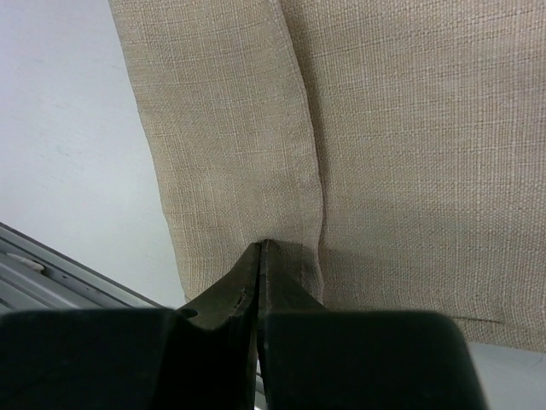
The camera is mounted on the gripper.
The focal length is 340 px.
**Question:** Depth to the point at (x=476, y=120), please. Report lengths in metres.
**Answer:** Its depth is about 0.101 m.

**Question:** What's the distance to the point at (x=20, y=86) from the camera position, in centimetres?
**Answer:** 17.9 cm from the camera.

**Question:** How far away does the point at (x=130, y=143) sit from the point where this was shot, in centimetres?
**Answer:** Approximately 16.3 cm.

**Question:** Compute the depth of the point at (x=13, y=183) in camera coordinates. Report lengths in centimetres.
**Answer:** Close to 21.0 cm.

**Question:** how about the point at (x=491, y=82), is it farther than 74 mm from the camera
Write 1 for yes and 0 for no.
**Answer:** 1

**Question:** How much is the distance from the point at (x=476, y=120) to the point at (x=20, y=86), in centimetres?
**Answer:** 21.6 cm or so.

